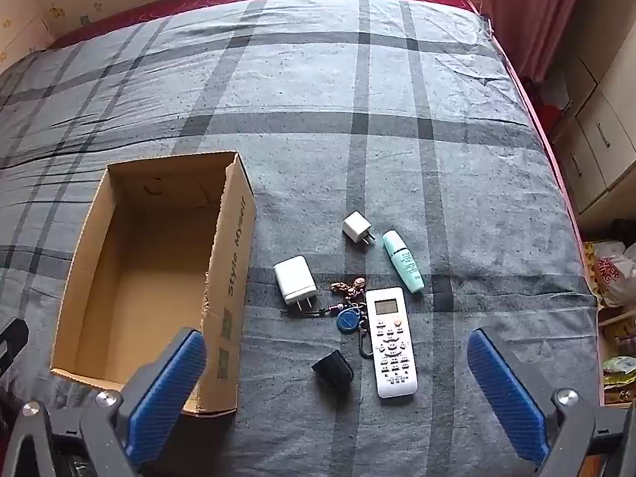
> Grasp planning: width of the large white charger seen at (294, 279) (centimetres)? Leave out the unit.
4.4
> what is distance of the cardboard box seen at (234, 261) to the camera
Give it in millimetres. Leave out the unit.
356
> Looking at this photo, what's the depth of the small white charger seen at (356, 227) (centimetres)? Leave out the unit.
42.4
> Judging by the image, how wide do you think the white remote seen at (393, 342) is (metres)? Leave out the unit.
0.048
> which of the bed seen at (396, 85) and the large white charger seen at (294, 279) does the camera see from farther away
bed
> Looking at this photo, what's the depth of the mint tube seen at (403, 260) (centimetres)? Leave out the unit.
40.2
